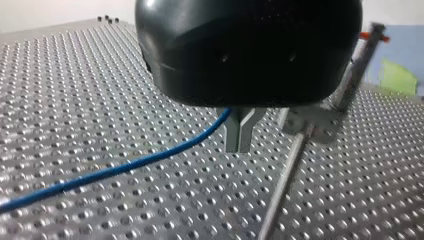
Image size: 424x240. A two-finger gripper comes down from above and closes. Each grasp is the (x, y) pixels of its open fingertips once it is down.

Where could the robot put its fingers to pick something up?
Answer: [[124, 156], [140, 191]]

